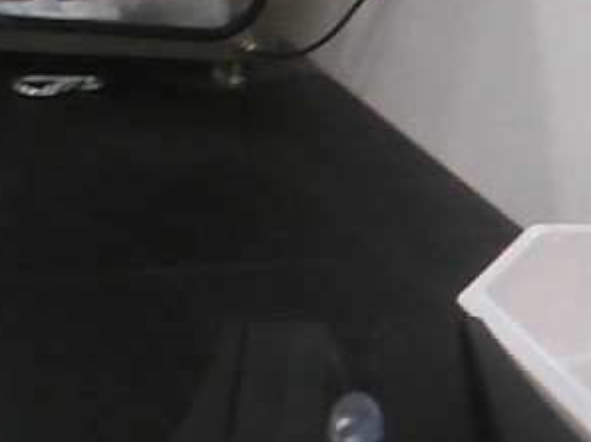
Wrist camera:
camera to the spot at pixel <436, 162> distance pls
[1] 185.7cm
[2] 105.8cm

2

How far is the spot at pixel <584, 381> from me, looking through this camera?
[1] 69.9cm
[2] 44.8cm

1

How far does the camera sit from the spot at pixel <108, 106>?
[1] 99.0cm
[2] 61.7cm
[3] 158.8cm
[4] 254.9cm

1

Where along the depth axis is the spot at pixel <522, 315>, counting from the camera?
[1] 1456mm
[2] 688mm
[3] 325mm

2

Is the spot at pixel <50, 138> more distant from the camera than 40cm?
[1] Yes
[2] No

1

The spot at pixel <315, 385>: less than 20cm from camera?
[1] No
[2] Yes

2

